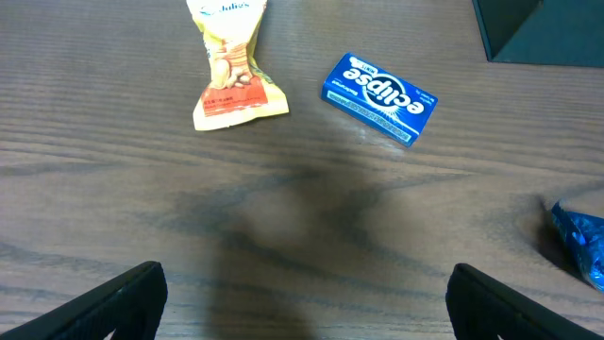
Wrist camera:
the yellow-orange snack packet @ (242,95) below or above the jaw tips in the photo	above
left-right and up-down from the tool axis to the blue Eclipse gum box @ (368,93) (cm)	right by 4.5; up by 2.6
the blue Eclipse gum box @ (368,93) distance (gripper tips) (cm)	15.6
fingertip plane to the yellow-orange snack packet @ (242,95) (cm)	14.0
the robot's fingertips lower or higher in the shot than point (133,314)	higher
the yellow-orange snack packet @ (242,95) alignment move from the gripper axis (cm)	left by 4.2; up by 2.6
